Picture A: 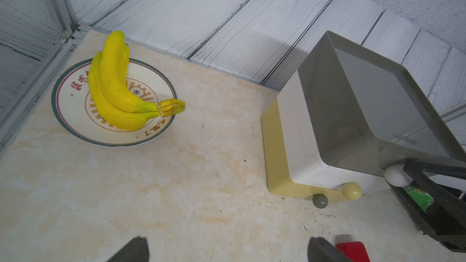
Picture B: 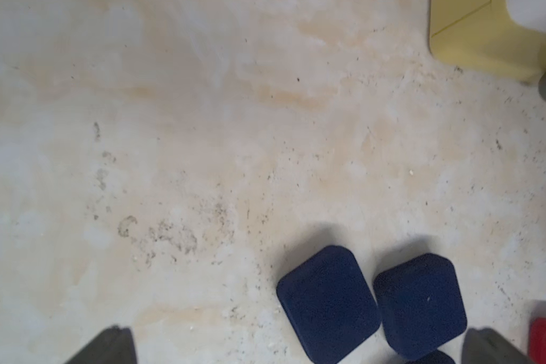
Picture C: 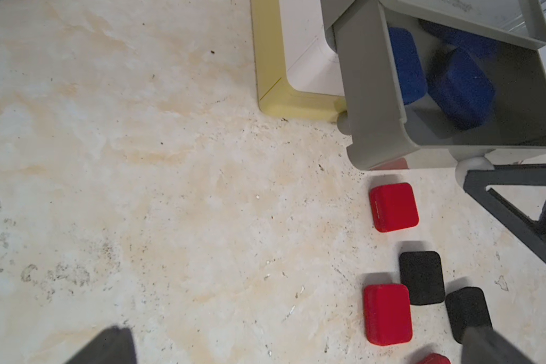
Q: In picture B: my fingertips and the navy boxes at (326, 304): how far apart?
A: 141 millimeters
